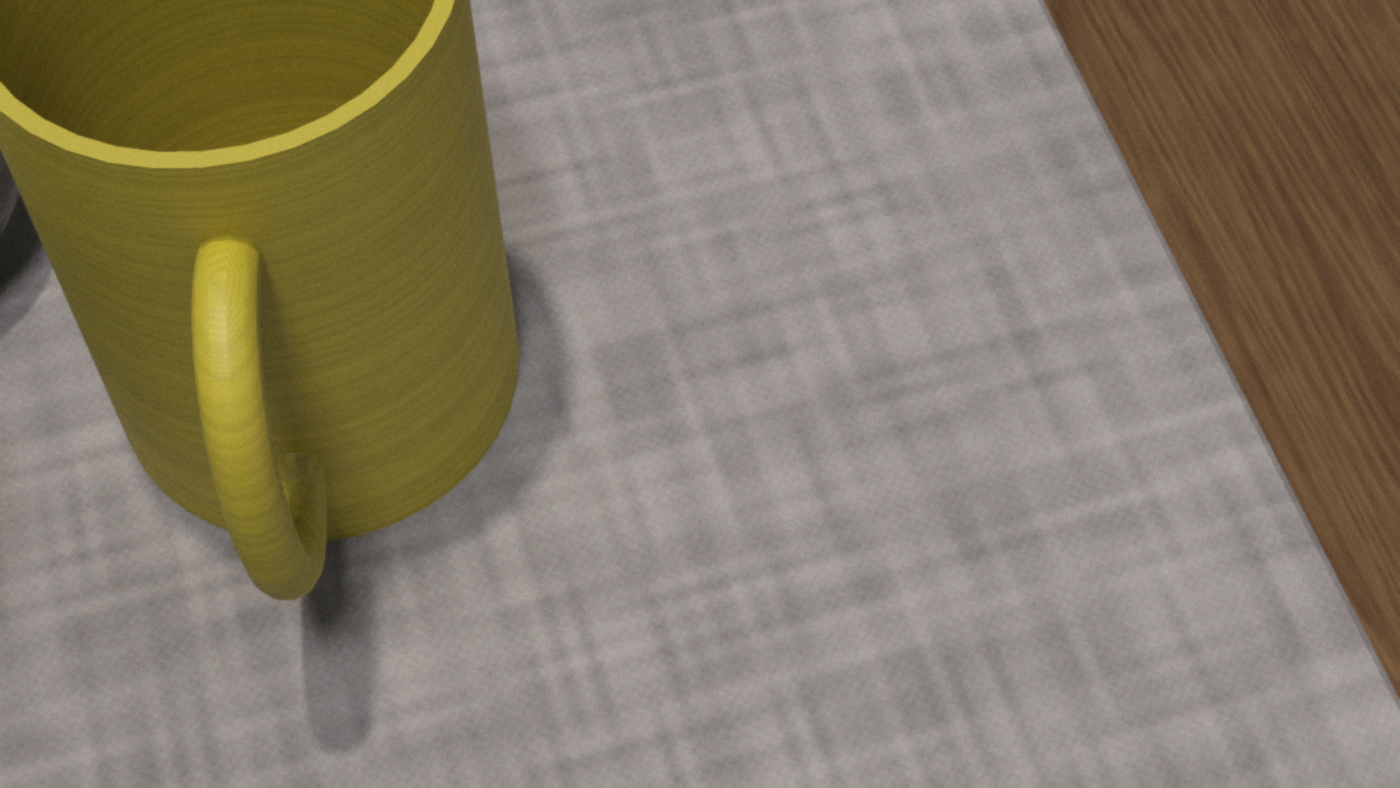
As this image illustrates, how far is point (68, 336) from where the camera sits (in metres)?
0.446

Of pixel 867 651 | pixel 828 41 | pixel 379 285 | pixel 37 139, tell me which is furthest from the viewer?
pixel 828 41

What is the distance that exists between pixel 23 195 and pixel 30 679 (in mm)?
98

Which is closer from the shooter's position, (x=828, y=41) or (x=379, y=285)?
(x=379, y=285)

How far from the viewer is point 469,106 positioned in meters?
0.361

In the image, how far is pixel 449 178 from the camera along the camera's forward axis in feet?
1.186

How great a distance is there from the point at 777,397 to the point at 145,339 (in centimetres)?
12.8

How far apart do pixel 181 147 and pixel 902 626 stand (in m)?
0.164

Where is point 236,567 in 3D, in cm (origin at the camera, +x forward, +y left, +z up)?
(41.8, 8.7, -3.3)

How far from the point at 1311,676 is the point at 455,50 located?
19.1 cm

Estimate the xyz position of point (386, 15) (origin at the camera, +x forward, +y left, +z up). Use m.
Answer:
(0.400, 0.056, 0.068)

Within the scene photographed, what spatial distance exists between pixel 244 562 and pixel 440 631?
0.216ft

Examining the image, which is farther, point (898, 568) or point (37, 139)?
point (898, 568)

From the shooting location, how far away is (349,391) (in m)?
0.381

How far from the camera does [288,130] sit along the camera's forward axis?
0.436 meters

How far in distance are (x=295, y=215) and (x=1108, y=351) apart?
177 millimetres

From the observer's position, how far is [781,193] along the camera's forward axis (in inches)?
18.25

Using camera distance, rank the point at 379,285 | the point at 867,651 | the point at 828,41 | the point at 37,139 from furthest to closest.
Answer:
the point at 828,41 > the point at 867,651 > the point at 379,285 > the point at 37,139

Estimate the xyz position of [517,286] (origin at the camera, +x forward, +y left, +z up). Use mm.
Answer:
(452, 37, 22)

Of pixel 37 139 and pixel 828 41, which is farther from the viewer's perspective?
pixel 828 41

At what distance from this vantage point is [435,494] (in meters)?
0.423

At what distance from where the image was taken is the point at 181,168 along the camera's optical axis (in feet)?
1.062

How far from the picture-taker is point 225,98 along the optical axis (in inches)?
16.67
